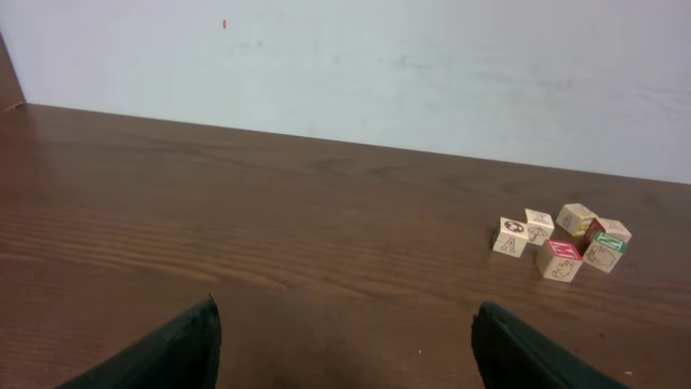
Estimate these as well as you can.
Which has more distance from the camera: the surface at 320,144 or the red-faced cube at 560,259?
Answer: the surface at 320,144
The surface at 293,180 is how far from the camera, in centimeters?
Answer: 48.3 cm
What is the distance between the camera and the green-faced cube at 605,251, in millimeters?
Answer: 385 mm
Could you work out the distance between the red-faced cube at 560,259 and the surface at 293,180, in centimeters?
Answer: 33.1 cm
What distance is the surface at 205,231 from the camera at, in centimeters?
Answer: 37.1 cm
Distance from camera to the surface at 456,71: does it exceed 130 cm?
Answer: no
